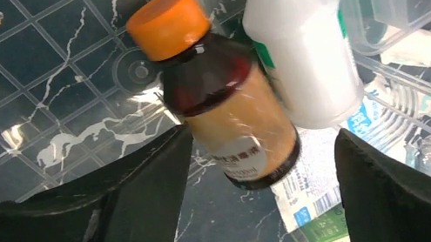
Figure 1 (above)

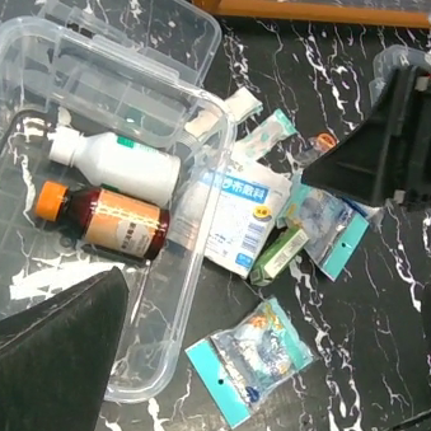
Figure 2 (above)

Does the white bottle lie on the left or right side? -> left
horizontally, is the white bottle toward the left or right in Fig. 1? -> right
